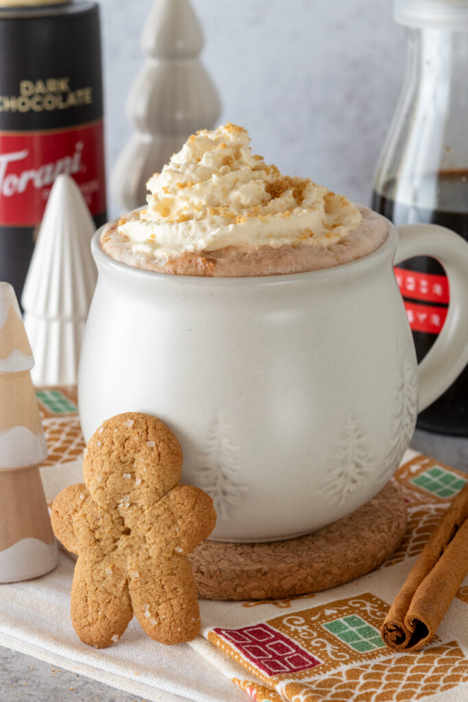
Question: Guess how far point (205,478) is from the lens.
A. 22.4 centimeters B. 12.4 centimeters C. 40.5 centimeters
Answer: C

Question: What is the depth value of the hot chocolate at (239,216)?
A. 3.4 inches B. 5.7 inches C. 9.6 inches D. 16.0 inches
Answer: D

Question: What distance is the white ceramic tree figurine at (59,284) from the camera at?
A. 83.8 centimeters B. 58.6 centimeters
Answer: B

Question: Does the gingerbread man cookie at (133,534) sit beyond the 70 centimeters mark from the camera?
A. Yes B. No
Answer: B

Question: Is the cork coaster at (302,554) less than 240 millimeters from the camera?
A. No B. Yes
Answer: A

